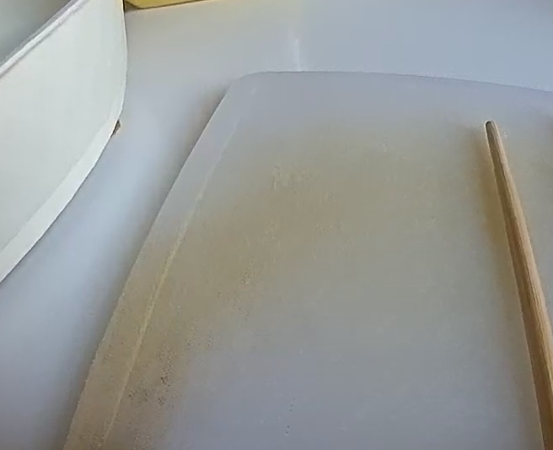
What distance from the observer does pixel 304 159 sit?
0.613 ft

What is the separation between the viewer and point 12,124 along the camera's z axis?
153 mm

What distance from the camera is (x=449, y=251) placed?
0.149m

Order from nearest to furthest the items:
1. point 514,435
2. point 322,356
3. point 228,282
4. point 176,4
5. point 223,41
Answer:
point 514,435 → point 322,356 → point 228,282 → point 223,41 → point 176,4

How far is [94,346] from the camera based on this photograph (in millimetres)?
160

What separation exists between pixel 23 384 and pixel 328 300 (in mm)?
107

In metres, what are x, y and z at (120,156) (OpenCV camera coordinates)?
(-0.072, -0.032, 0.229)

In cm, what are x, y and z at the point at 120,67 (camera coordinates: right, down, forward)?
(-7.6, -7.6, 23.1)

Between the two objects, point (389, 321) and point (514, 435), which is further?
point (389, 321)

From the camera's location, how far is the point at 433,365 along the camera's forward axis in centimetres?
12.4

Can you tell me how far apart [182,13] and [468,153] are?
0.241m

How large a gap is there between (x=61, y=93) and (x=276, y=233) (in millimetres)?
94

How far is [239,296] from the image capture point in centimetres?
15.0

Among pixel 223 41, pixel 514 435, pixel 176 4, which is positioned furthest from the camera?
pixel 176 4

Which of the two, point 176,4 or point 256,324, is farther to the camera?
point 176,4

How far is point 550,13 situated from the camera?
0.935 feet

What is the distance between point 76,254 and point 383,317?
0.397 ft

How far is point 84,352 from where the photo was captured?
0.522 feet

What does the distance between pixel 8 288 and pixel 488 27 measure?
0.910 ft

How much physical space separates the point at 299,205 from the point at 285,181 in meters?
0.014

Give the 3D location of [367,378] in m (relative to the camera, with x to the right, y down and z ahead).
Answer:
(0.023, 0.039, 0.126)

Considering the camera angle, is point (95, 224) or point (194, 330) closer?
point (194, 330)

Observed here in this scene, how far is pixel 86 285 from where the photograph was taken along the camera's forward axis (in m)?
0.179
